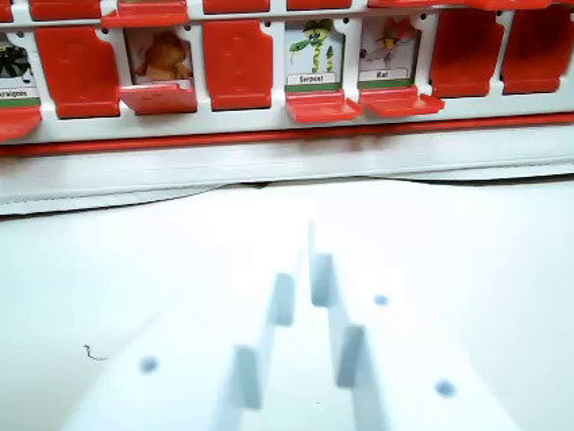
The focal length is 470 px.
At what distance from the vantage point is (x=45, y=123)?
190 mm

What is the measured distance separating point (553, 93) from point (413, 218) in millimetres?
83

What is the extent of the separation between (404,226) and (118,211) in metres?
0.139

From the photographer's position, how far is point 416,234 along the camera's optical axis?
0.234 metres

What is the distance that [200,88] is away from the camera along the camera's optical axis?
195mm

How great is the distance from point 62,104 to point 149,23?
54 mm

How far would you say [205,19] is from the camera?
0.586 ft

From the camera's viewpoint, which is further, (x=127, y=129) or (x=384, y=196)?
(x=384, y=196)

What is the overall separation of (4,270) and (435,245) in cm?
20.1

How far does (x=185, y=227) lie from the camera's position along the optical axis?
0.726 feet

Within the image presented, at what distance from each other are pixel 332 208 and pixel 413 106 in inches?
2.46

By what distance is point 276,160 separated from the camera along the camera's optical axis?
0.214 m

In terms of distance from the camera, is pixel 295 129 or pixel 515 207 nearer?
pixel 295 129

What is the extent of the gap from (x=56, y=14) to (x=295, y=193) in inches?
5.11

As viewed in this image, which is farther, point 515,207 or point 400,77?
point 515,207

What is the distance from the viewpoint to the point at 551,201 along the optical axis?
24.4 cm

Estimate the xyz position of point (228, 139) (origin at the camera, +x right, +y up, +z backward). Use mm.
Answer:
(-26, 34, -209)

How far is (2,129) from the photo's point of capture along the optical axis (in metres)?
0.179

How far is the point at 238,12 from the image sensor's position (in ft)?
0.584

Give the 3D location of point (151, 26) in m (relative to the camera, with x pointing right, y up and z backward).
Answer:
(-0.050, 0.070, -0.166)

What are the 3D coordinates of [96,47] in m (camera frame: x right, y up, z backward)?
(-0.076, 0.067, -0.178)
